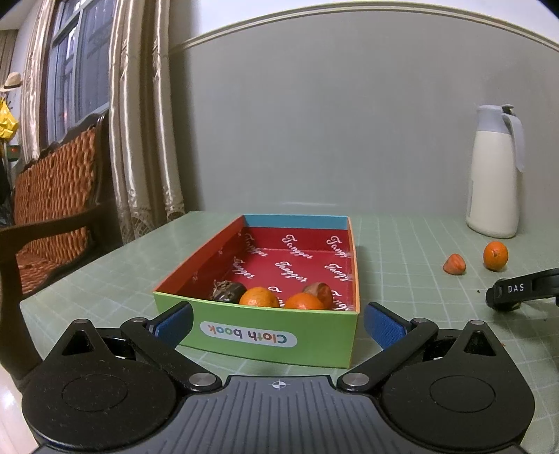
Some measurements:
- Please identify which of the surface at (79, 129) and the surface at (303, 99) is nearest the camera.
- the surface at (303, 99)
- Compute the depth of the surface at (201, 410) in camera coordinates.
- 4.8 cm
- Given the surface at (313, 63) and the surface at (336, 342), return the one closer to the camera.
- the surface at (336, 342)
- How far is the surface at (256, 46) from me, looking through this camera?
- 55.5 cm
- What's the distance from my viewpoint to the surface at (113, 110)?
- 57.6 cm
